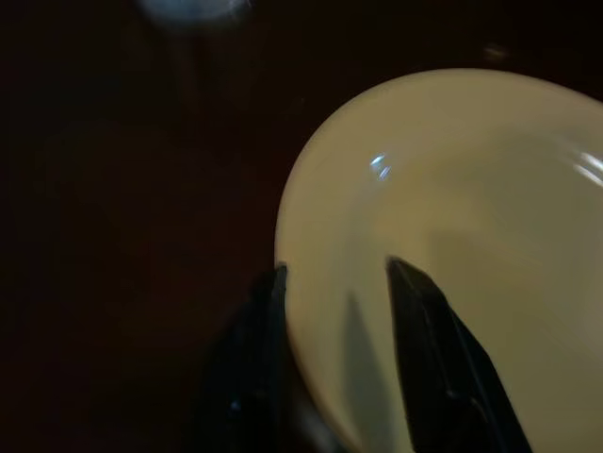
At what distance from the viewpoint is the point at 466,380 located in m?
0.069

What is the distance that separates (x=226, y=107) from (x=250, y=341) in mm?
165

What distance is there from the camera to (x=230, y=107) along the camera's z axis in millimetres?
213

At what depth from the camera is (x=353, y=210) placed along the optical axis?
0.552 ft

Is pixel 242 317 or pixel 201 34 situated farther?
pixel 201 34

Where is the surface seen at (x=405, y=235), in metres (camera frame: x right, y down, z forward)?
(0.043, 0.004, 0.167)

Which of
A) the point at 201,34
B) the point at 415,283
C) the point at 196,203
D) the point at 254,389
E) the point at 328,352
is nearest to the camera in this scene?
the point at 254,389

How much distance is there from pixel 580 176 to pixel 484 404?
0.549 ft

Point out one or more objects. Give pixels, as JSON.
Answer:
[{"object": "plate", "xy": [490, 216]}]

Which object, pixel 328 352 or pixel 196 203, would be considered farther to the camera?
pixel 196 203

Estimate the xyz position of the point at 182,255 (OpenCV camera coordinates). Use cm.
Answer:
(-5.3, 1.3, 16.5)

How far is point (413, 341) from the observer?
8.5cm

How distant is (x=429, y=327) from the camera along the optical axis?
0.259 feet

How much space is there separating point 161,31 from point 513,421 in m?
0.270

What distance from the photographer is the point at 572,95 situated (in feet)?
0.641

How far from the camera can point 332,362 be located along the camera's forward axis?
126 millimetres

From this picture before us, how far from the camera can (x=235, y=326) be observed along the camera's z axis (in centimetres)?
8.2
